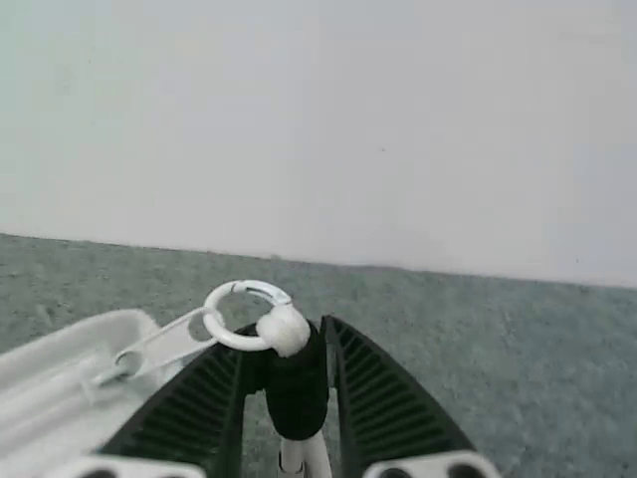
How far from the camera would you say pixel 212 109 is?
39.7cm

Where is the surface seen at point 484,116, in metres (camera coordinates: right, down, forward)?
(0.135, -0.106, 0.387)

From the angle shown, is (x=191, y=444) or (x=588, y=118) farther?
(x=588, y=118)

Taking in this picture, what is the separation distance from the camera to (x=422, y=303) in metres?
0.377

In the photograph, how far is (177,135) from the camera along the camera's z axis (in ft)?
1.339

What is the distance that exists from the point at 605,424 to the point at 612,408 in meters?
0.017

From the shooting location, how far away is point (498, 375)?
0.320 metres

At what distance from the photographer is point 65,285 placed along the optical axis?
0.391 metres

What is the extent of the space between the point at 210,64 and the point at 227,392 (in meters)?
0.343

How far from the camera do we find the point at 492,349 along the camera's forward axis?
340 millimetres

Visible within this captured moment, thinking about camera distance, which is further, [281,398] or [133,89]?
[133,89]

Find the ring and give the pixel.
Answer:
(244,314)

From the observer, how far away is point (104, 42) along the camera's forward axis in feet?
1.203

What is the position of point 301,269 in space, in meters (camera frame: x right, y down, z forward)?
(-0.024, 0.027, 0.413)

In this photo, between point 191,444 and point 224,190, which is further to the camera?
point 224,190

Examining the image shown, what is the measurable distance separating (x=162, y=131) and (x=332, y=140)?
15.4 centimetres

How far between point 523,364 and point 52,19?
0.450 meters

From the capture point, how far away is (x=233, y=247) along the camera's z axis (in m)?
0.458
